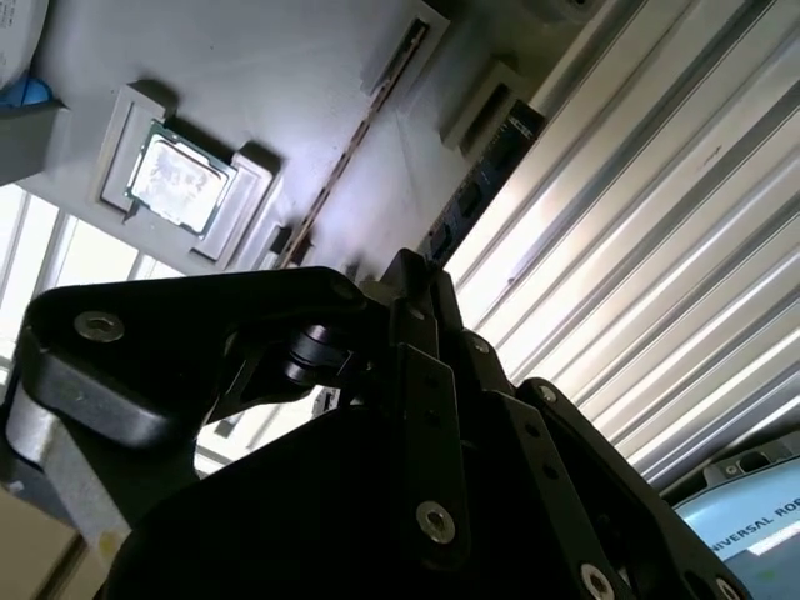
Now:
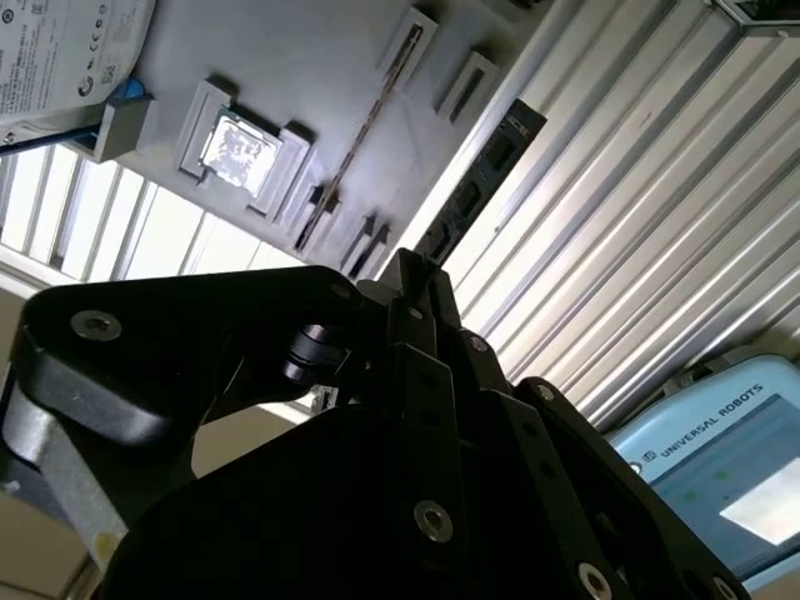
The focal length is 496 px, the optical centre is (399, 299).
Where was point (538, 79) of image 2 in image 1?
[579, 95]
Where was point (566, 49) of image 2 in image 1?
[618, 60]
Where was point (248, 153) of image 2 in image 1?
[189, 183]
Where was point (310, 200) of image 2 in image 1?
[272, 247]
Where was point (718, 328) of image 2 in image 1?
[774, 404]
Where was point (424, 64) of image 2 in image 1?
[428, 74]
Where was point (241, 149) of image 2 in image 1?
[181, 178]
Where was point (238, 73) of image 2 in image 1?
[178, 77]
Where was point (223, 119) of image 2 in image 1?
[155, 138]
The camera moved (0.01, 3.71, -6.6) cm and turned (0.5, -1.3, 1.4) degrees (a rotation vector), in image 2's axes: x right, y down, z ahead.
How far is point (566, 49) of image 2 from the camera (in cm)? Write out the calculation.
Same point in image 1: (618, 60)
Lens distortion: small
Without the rotation = (618, 60) rotated by (-0.5, 1.3, -1.4) degrees = (625, 57)
Shift in x = 625 - 566 = 59 px
Pixels from centre = 625 - 399 = 226 px
Depth = (focal length · move right - pixels from centre · move ahead) / shift = (496 · 0.01 - 226 · (-6.6)) / 59 = (4.96 - (-1491.6)) / 59 = 1496.56 / 59 = 25.4 cm
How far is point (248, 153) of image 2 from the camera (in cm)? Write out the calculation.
Same point in image 1: (189, 183)
Lens distortion: small
Without the rotation = (189, 183) rotated by (-0.5, 1.3, -1.4) degrees = (200, 194)
Shift in x = 200 - 248 = -48 px
Pixels from centre = 200 - 399 = -199 px
Depth = (focal length · move right - pixels from centre · move ahead) / shift = (496 · 0.01 - (-199) · (-6.6)) / (-48) = (4.96 - 1313.4) / (-48) = -1308.44 / (-48) = 27.3 cm
